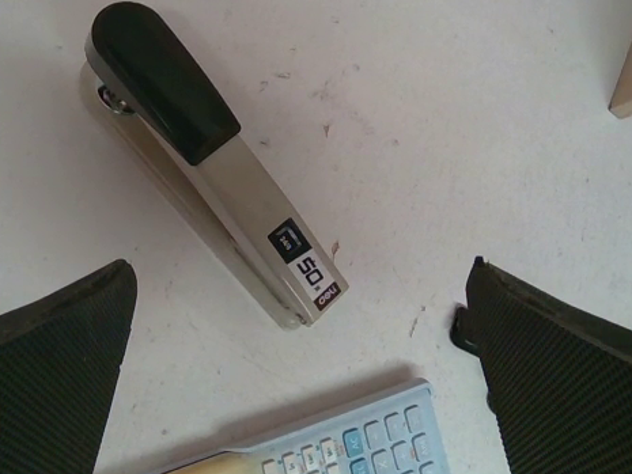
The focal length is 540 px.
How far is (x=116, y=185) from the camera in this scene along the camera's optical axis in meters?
0.232

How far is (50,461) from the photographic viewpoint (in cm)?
10.2

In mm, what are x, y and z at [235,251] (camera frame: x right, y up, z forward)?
(-36, -6, 238)

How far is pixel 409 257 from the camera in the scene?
279 mm

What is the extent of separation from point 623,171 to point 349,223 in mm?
200

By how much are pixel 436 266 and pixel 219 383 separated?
0.126m

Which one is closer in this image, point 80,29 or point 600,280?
point 80,29

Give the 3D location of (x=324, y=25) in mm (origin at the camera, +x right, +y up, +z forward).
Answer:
(4, 115, 283)

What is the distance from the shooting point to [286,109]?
26.7cm

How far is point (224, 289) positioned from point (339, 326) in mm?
58

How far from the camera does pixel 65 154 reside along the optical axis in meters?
0.227

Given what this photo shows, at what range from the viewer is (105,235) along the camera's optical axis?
0.228m

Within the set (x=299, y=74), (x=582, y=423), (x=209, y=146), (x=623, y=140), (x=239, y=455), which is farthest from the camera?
(x=623, y=140)

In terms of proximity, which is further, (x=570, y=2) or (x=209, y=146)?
(x=570, y=2)

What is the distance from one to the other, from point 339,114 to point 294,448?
16.2 centimetres

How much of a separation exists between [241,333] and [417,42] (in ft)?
0.626

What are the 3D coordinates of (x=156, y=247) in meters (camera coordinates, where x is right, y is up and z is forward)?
(-0.070, -0.005, 0.234)

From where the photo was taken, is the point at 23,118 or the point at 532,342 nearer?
the point at 532,342

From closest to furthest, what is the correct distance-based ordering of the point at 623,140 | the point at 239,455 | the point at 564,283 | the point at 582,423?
the point at 582,423
the point at 239,455
the point at 564,283
the point at 623,140

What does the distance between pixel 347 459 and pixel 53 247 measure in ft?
0.504

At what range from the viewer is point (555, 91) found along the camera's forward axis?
0.336 metres

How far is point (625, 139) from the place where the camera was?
35.2 centimetres

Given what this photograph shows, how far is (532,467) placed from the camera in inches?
4.44
